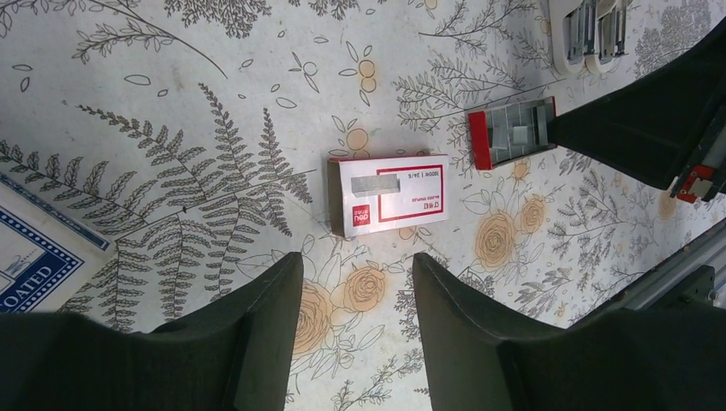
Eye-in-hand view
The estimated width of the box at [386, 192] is 4 centimetres.
